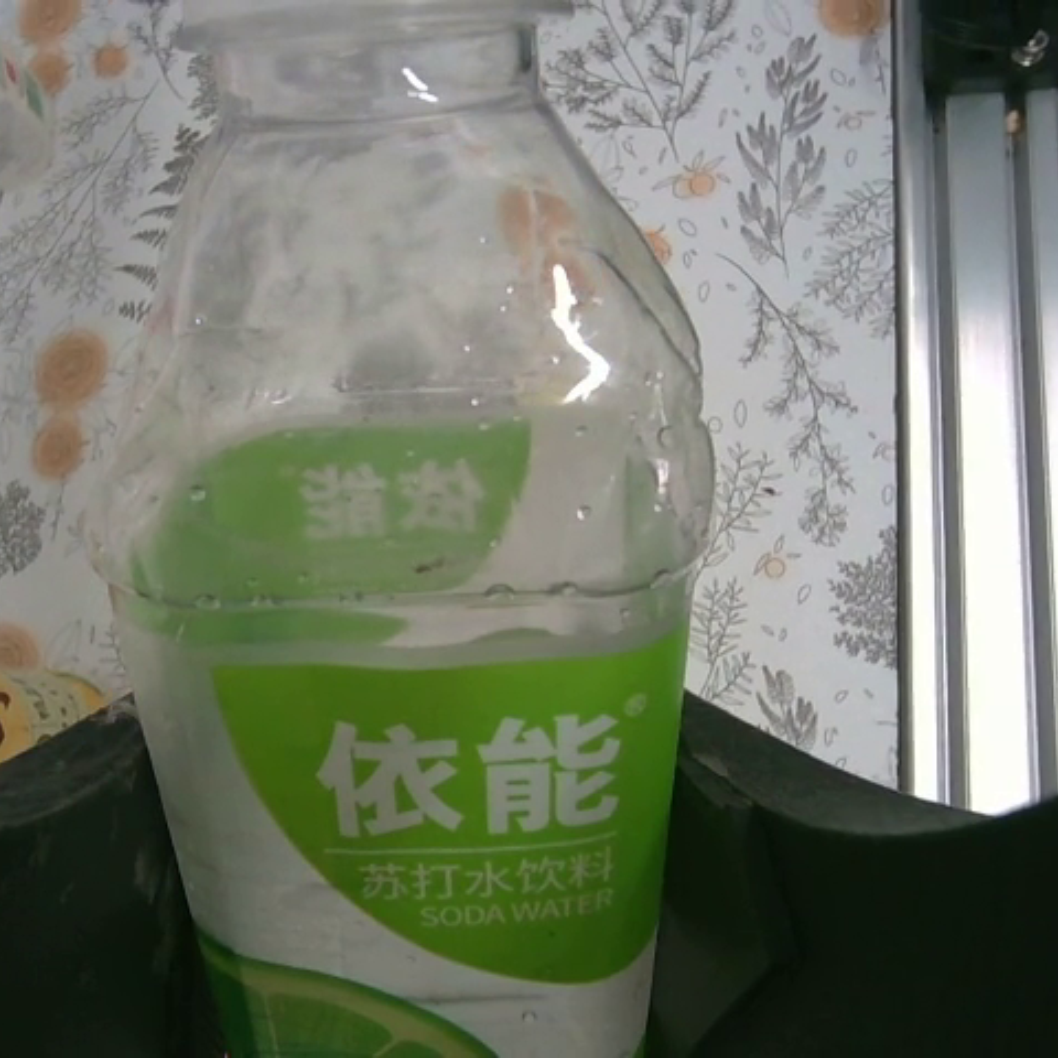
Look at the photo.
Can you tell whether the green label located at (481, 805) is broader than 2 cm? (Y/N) Y
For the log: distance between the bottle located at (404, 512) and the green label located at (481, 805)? 3 cm
